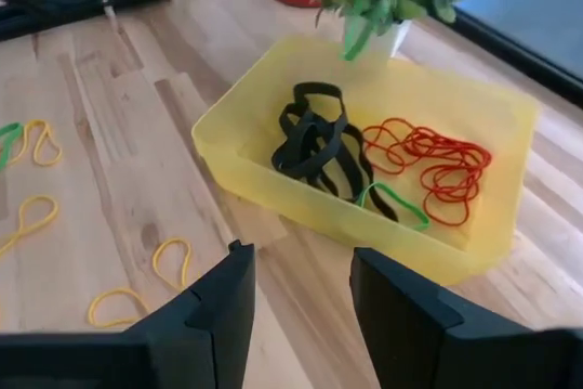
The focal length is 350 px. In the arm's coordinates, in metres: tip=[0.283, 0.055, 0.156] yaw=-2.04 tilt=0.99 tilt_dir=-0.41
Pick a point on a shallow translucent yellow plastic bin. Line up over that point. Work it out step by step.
Shallow translucent yellow plastic bin: at (477, 113)
Going straight down, the gripper lands at: (311, 367)
Gap right in the image ≈ 0.186 m
Gap up in the image ≈ 0.232 m
Image right, in the arm's axes = (cos(yaw), sin(yaw)) = (cos(-2.04), sin(-2.04)) = (-0.452, -0.892)
Image up, in the arm's axes = (-sin(yaw), cos(yaw)) = (0.892, -0.452)
Move = gap right × image right + gap up × image up = 0.186 × (-0.452, -0.892) + 0.232 × (0.892, -0.452) = (0.123, -0.271) m
Target = tip + move = (0.283, 0.055) + (0.123, -0.271) = (0.406, -0.216) m
Length of the move = √(0.123² + (-0.271)²) = 0.298 m
Lined up before moving (within 0.02 m)? 0.298 ≥ 0.02, so no
